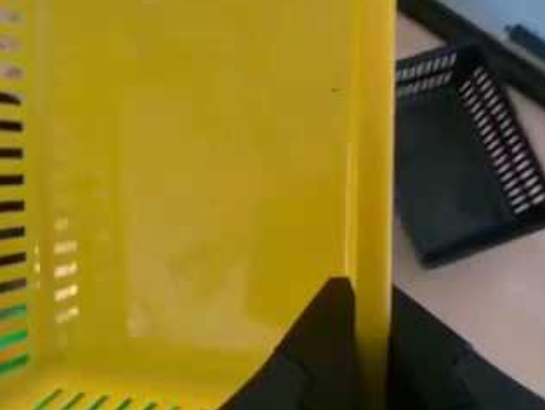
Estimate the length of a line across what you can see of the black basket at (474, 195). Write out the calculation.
True size: about 16.1 cm
Opposite edges: (424, 54), (493, 245)
Apparent size = sqrt((493 - 424)^2 + (245 - 54)^2) = 203 px
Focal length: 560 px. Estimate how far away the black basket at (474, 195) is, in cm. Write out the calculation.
Depth = focal length * true size / apparent size = 560 * 16.1 / 203 = 44.4 cm
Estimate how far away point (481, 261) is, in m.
0.451
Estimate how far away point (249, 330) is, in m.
0.183
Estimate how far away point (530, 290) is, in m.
0.445
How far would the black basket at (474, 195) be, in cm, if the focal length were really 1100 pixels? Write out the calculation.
Depth = focal length * true size / apparent size = 1100 * 16.1 / 203 = 87.2 cm
